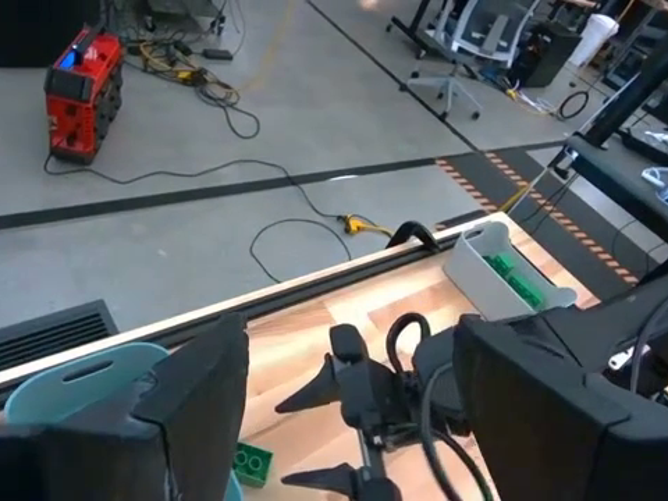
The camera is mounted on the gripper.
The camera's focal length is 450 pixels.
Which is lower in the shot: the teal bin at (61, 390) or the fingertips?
the teal bin at (61, 390)
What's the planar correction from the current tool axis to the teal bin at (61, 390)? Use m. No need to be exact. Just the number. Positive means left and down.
[0.25, 0.21]
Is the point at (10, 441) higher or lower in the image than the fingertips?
lower
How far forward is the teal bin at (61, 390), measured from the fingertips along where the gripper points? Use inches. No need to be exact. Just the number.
10
